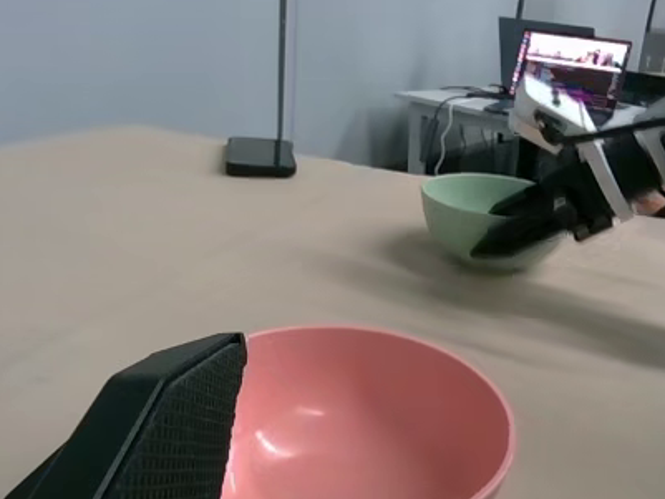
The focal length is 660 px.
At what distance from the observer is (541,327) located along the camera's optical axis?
1.347 feet

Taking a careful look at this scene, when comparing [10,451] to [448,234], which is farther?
[448,234]

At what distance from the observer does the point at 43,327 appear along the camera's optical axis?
1.302 ft

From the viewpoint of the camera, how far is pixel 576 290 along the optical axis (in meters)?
0.469

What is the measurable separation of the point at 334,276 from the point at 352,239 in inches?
3.15

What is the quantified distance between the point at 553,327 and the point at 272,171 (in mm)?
412

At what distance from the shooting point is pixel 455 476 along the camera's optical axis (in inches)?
9.90

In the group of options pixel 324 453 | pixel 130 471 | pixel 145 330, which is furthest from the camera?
pixel 145 330

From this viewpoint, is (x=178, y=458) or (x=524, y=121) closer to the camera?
(x=178, y=458)

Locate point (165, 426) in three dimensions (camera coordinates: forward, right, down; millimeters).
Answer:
(73, -18, 20)

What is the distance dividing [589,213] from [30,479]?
40.7cm

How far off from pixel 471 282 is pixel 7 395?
301 mm

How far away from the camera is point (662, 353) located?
382mm

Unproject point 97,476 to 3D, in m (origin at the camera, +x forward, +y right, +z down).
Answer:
(0.062, -0.022, 0.021)

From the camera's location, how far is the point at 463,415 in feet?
0.857

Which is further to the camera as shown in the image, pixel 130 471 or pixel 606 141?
pixel 606 141

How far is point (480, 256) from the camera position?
47.4 cm

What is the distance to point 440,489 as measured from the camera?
0.825ft

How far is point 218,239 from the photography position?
0.544m

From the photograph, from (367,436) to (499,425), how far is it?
0.212ft

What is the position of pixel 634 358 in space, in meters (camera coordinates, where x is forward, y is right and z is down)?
(0.376, 0.183, 0.066)

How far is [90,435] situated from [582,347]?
368 millimetres

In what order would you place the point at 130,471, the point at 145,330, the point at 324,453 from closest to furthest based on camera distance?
the point at 130,471 → the point at 324,453 → the point at 145,330
